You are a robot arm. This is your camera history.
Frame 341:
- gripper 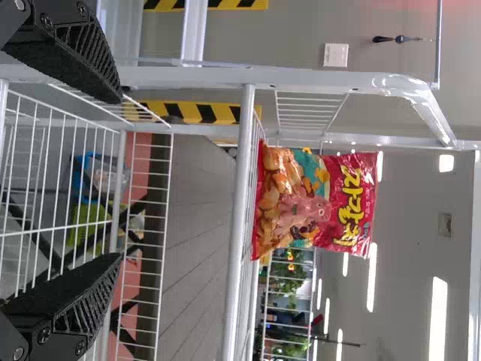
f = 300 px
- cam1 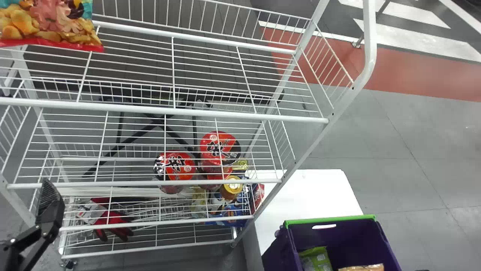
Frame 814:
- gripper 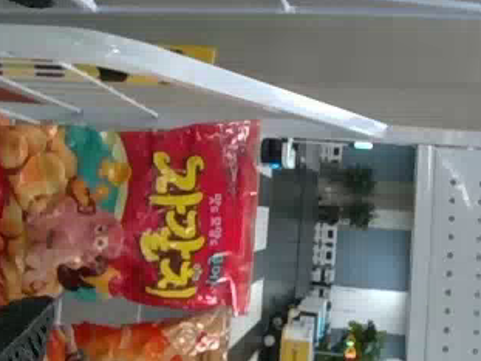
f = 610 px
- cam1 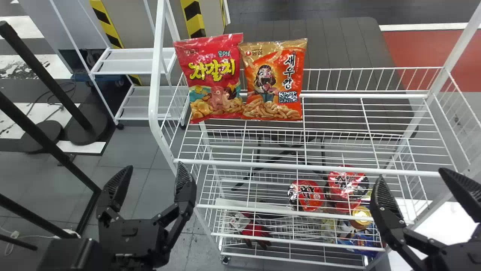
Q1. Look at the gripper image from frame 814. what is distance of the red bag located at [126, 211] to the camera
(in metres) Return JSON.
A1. {"result_m": 0.50}

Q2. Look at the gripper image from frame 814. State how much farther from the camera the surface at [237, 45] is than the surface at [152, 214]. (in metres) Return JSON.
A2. {"result_m": 1.13}

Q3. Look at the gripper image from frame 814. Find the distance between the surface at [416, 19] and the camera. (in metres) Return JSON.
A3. {"result_m": 1.54}

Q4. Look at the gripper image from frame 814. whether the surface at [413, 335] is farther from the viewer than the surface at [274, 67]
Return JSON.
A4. {"result": false}

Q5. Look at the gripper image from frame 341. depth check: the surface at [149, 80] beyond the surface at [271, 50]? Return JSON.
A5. {"result": false}

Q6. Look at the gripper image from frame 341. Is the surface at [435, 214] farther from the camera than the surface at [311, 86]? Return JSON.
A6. {"result": true}

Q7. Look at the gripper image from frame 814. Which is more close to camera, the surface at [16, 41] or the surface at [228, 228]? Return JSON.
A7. {"result": "surface at [16, 41]"}

